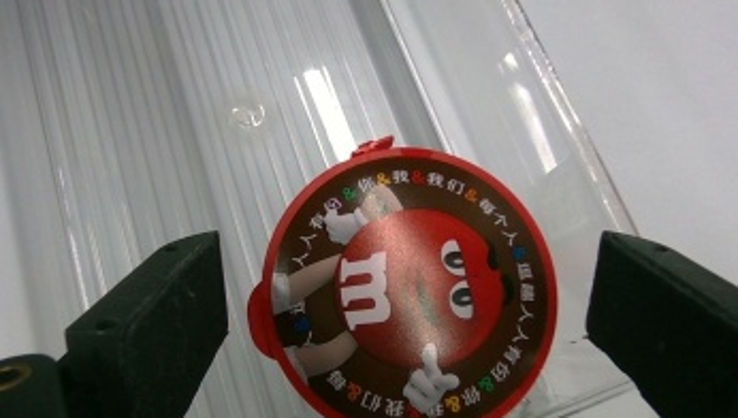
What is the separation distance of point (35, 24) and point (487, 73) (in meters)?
0.196

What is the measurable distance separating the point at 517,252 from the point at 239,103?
0.454 ft

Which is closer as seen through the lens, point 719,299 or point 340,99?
point 719,299

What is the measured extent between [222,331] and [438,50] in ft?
0.540

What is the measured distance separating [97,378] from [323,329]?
0.042m

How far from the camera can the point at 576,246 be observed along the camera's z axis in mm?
188

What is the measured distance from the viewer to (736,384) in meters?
0.062

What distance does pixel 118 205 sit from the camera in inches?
6.99

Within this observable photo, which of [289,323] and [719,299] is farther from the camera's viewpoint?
[289,323]

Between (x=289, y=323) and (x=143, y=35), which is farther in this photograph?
(x=143, y=35)

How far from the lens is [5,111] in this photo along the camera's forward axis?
0.186m

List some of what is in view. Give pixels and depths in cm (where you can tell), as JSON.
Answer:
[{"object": "candy tub", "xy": [408, 323], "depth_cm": 9.3}, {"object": "clear tray", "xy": [173, 107]}]

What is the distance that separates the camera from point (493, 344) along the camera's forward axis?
0.310ft

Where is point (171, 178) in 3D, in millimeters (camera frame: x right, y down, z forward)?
(-78, -12, 183)

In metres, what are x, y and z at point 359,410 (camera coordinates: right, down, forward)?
(-0.002, 0.040, 0.090)

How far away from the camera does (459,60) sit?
0.692 ft

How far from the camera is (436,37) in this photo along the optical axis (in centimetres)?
21.4

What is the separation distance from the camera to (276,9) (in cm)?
21.1
